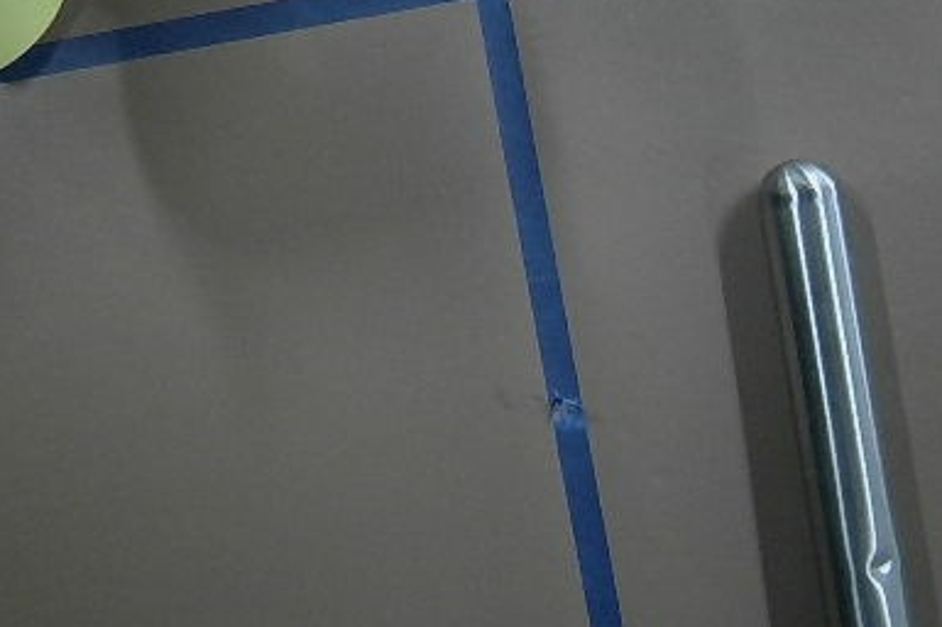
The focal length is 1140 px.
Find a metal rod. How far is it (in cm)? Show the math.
Location: (811, 251)
Edge pixels: (817, 461), (882, 450)
Span in pixels = sqrt((882 - 817)^2 + (461 - 450)^2) = 66 px
Real span: about 1.9 cm
Distance = focal length * real span / span in pixels = 1140 * 1.9 / 66 = 32.8 cm
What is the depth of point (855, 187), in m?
0.347
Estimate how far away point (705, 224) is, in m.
0.346
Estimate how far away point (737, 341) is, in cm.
34.6
